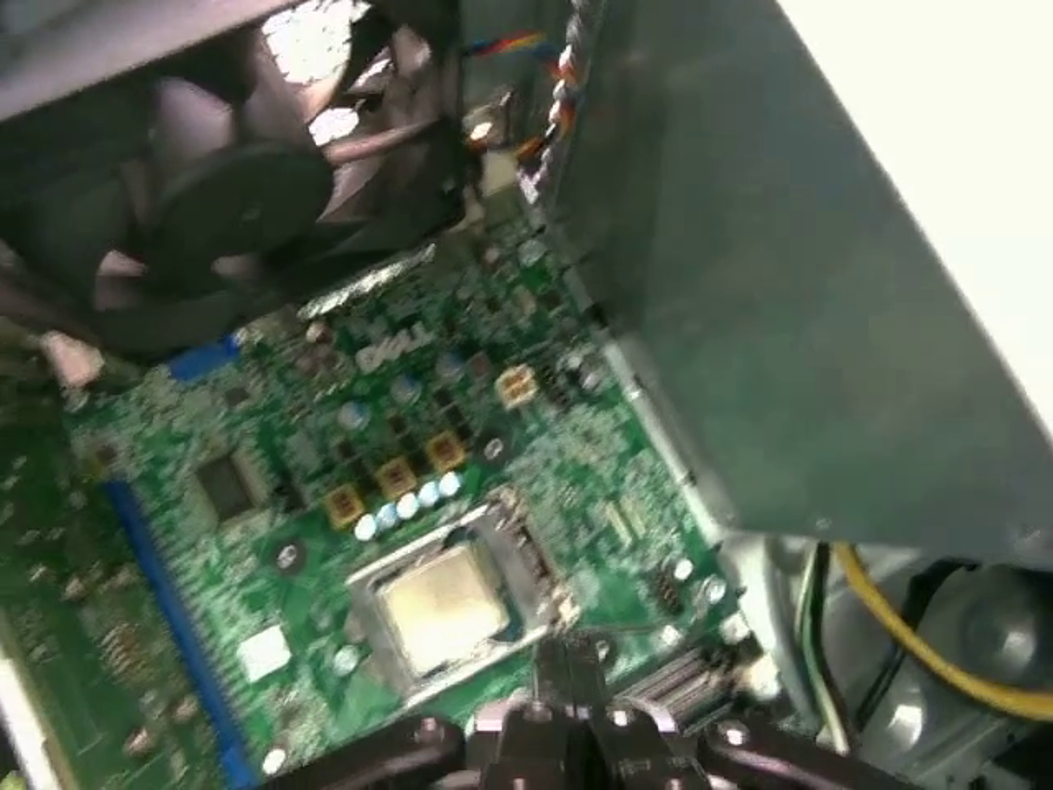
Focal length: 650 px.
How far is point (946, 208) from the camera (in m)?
0.090
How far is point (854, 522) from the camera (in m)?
0.144
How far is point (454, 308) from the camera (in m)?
0.228
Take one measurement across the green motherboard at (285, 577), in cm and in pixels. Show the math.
Real size ≈ 17.7 cm
Endpoints: (54, 693), (632, 405)
Size in pixels = √((632 - 54)² + (693 - 405)²) = 646 px
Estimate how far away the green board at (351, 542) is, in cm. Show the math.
Real size ≈ 16.0 cm
Endpoints: (195, 622), (629, 402)
Size in pixels = √((629 - 195)² + (622 - 402)²) = 487 px
Depth = focal length · real size / size in pixels = 650 · 16.0 / 487 = 21.4 cm
